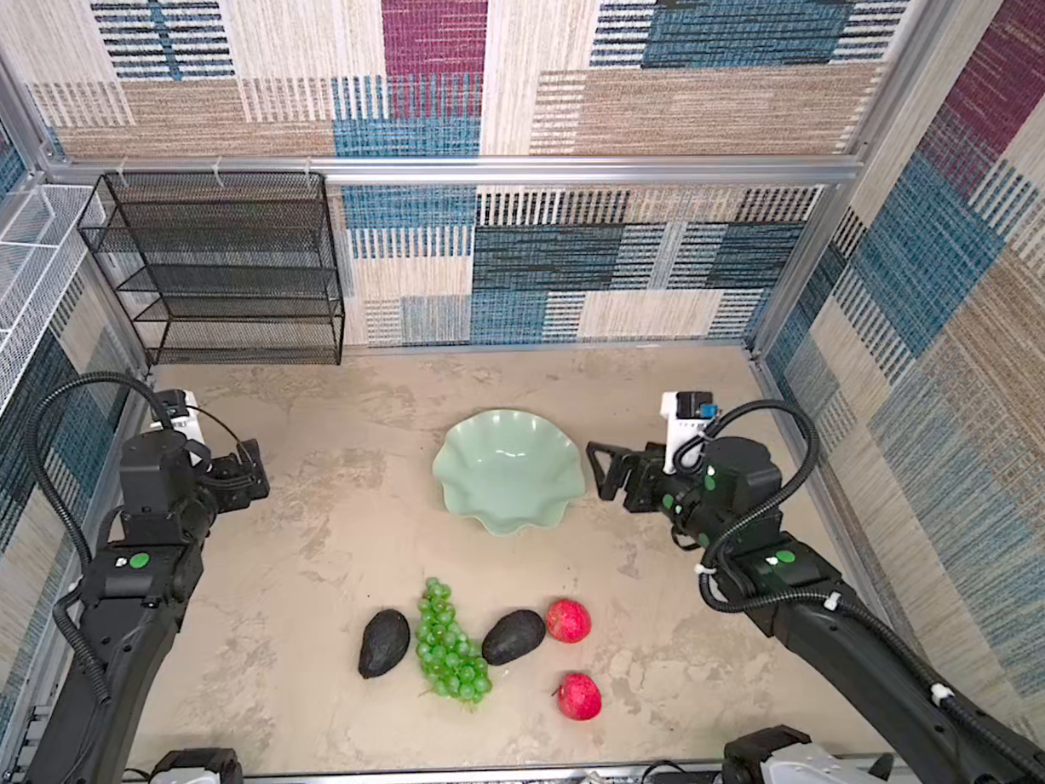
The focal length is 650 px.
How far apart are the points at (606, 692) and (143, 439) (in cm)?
64.2
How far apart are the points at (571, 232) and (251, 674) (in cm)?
84.0
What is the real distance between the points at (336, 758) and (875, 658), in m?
0.594
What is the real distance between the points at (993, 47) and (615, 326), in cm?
63.5
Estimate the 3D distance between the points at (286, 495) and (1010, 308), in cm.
96.8
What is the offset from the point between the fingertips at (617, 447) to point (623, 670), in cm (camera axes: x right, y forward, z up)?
1.9, 3.9, -29.7
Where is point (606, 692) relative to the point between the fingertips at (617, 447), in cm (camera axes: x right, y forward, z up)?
-0.9, 1.7, -31.6
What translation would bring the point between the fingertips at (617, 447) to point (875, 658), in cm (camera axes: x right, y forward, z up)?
10.5, -32.0, -14.5
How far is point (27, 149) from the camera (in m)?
0.913
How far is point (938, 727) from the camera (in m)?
0.448
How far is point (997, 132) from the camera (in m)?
0.741
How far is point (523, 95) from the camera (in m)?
0.900
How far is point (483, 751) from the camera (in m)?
0.799
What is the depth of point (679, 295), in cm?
119.2
